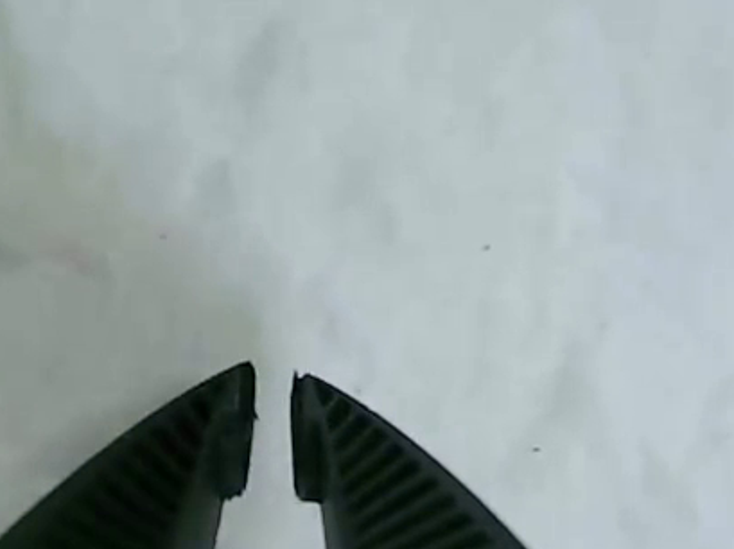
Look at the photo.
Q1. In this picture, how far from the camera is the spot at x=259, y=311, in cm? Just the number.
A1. 14.3

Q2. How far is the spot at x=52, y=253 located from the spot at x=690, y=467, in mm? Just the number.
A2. 126

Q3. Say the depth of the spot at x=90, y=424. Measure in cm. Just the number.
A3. 13.9

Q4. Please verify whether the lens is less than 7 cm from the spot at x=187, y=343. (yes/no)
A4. no

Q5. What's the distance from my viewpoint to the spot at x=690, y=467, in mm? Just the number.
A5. 164

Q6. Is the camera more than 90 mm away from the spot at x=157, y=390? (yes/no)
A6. yes

